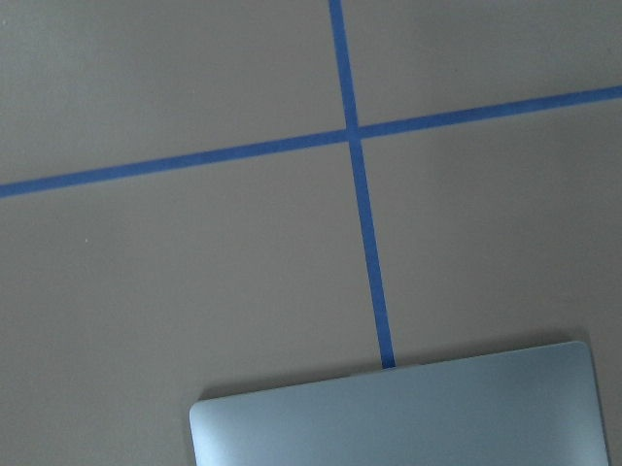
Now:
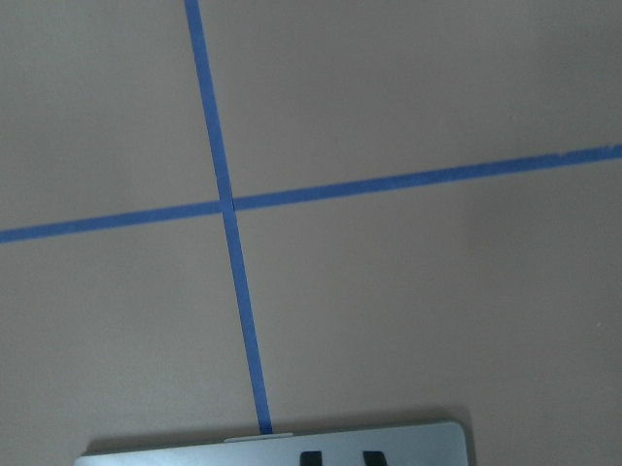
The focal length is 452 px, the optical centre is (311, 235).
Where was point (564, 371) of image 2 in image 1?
out of view
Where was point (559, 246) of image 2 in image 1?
out of view
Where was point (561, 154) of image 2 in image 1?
out of view
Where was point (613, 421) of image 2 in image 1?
out of view
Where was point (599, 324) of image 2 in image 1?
out of view
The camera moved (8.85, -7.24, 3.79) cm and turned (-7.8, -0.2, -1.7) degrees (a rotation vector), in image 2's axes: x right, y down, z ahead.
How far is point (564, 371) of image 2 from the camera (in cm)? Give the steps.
In image 1: out of view, so can't triangulate
Depth by eye ≈ 31.1 cm
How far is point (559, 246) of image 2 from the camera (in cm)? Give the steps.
In image 1: out of view, so can't triangulate
Depth by eye ≈ 30.1 cm
